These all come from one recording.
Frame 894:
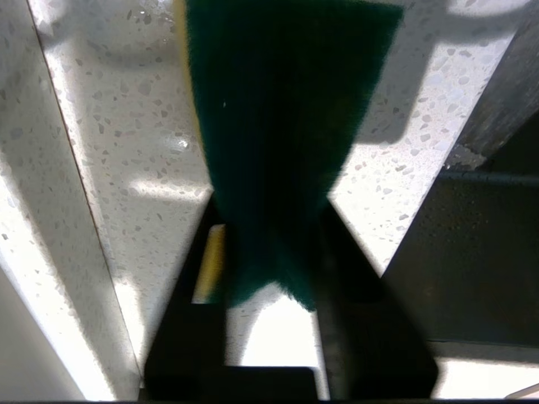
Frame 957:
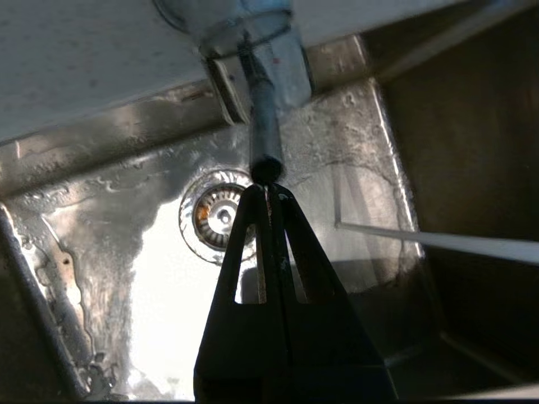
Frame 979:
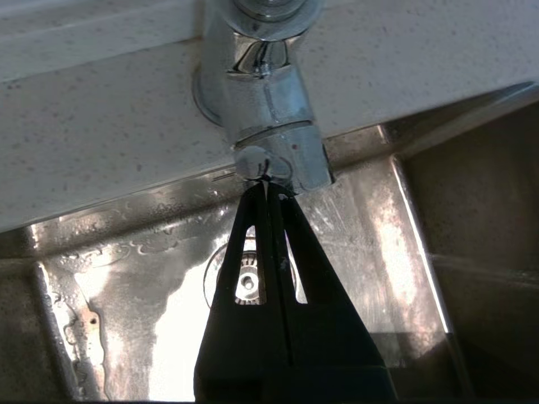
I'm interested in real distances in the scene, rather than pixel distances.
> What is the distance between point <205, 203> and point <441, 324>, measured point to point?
0.345 m
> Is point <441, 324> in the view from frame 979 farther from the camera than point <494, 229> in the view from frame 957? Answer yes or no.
yes
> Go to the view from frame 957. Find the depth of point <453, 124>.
0.397 m
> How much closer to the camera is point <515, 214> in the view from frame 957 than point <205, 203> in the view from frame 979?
0.062 m
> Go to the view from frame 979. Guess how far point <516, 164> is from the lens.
0.355 m
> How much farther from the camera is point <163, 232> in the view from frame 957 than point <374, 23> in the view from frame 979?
0.147 m
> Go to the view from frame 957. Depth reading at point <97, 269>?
0.406 m
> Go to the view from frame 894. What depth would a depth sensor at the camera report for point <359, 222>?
0.178 m
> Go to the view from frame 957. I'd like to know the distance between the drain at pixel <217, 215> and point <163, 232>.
0.066 m
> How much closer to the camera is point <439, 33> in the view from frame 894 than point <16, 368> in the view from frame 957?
0.205 m
